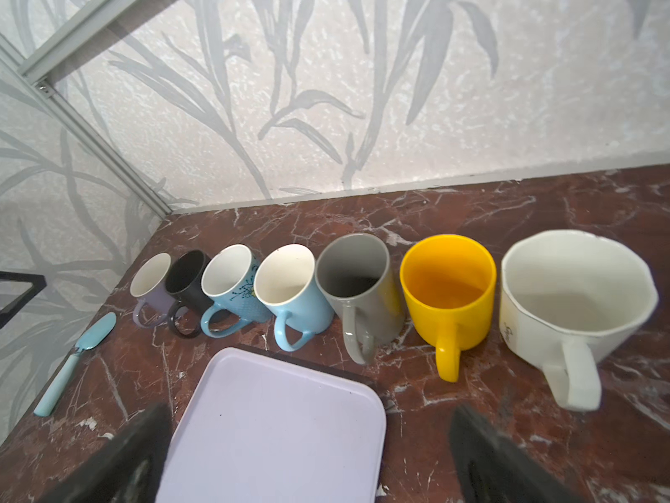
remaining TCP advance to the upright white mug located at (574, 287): 0.14 m
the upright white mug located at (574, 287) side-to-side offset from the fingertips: 0.24 m right
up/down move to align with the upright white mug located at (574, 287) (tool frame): 0.05 m down
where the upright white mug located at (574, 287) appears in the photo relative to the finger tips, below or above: above
